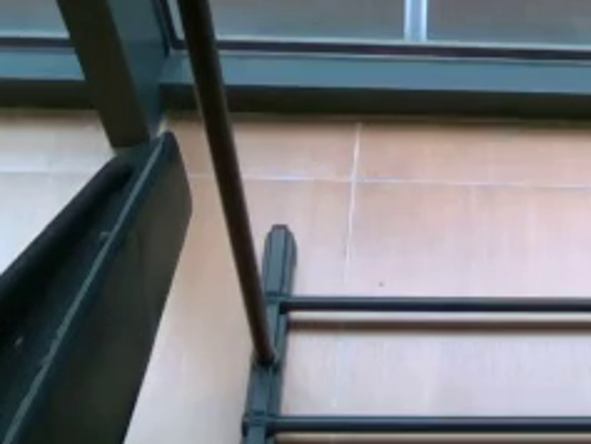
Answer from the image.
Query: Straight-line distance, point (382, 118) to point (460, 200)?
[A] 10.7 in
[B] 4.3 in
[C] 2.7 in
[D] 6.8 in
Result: D
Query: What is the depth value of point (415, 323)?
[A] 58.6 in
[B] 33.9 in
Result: B
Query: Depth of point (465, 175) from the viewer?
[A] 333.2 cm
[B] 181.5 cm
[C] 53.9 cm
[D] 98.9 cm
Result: D
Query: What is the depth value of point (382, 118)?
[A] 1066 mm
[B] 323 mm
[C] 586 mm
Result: A
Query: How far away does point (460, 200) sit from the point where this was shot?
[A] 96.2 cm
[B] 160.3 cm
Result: A
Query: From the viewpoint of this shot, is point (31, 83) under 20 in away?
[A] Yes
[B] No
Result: B
